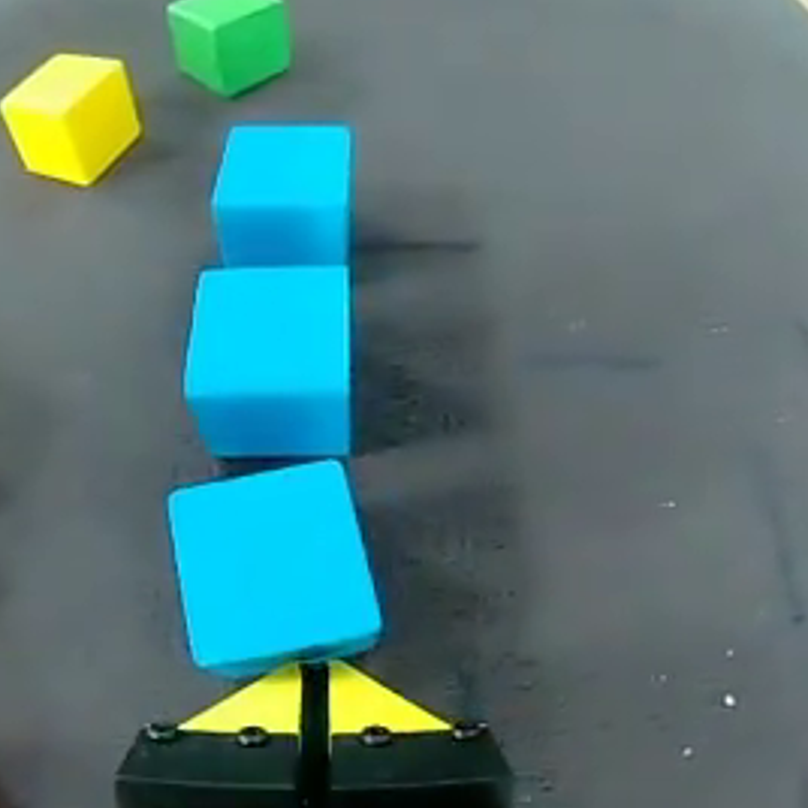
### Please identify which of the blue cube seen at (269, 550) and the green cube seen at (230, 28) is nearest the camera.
the blue cube

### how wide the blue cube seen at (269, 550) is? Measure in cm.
3.0 cm

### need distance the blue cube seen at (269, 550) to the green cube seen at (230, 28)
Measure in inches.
6.6 in

